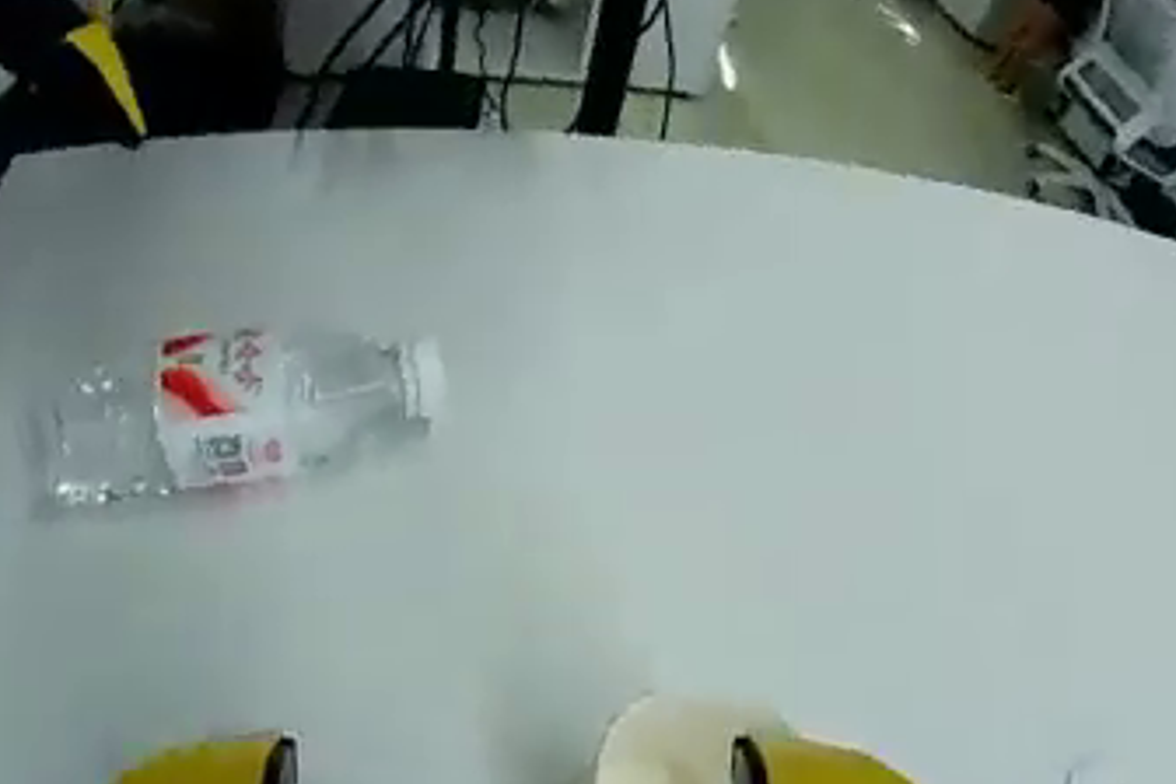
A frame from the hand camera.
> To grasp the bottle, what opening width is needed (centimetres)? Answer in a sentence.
It measures about 5.8 cm.
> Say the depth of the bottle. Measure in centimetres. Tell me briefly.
Maybe 25.9 cm.
